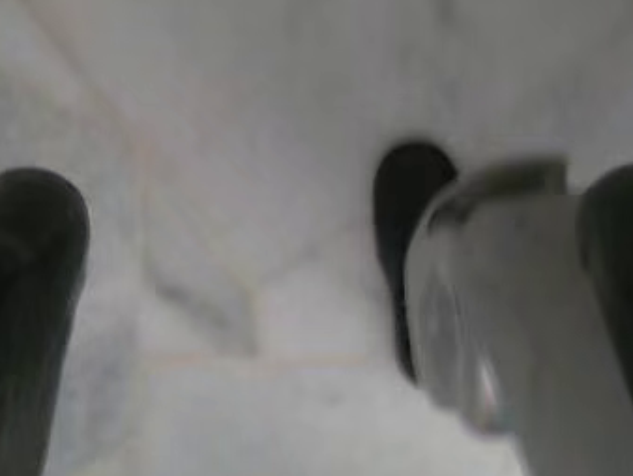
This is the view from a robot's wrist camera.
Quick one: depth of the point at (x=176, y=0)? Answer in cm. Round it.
~56 centimeters.
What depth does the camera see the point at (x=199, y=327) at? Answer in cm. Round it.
~62 centimeters.
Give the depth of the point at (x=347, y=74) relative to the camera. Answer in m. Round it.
~0.57 meters.
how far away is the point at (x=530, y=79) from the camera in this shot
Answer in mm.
~576 millimeters.
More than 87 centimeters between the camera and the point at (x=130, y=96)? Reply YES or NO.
NO.
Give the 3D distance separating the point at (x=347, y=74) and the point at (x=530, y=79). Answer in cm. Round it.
~14 centimeters.
